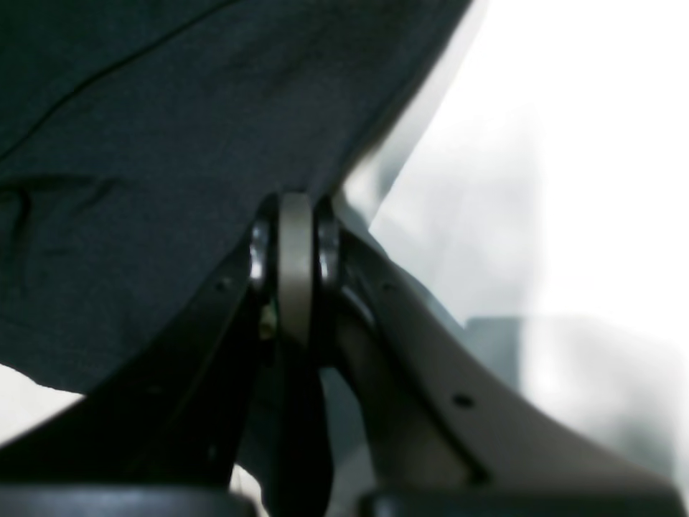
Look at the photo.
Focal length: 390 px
From where the picture was taken, the dark cloth near <131, 144> is about 5.3 in away.
From where the picture was taken, the surface at <514, 266> is about 4.1 in away.
From the lens, the surface at <474, 36> is about 4.0 in away.
Measured from the camera, the surface at <676, 260> is 3.7 in away.
The photo places the surface at <489, 299> at a depth of 4.2 in.
